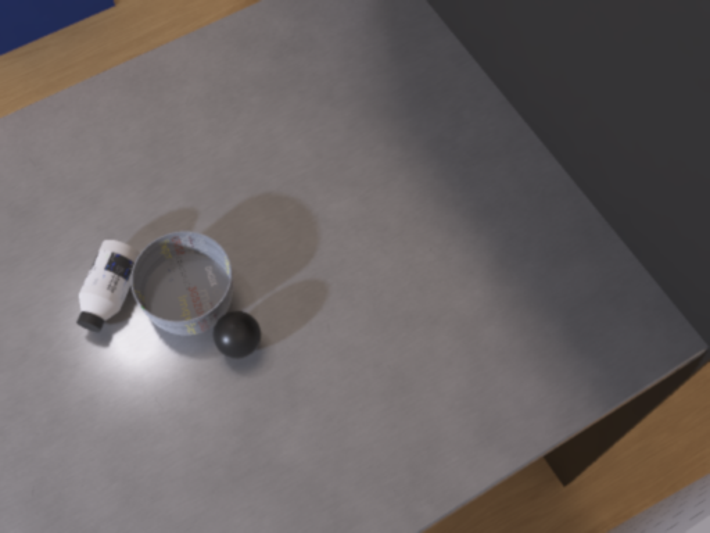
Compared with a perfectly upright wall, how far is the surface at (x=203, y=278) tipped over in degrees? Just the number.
90
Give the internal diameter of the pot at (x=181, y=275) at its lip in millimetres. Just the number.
115
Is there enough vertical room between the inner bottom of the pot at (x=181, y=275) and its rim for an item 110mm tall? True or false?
False
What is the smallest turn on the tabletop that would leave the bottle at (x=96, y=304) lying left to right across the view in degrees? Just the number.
74
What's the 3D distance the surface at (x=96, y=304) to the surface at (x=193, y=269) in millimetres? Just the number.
126
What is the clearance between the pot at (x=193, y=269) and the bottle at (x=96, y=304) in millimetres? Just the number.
9
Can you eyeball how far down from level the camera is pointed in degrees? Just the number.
65
